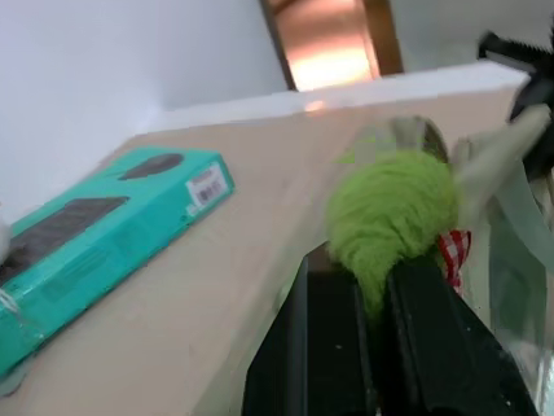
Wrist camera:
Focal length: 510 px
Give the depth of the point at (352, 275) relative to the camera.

That's 2.9 inches.

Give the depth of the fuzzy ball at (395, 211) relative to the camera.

That's 3.2 inches.

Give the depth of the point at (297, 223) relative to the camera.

That's 18.5 inches.

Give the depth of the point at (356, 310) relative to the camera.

That's 2.6 inches.

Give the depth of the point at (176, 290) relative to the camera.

That's 17.4 inches.

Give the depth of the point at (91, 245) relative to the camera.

That's 17.4 inches.

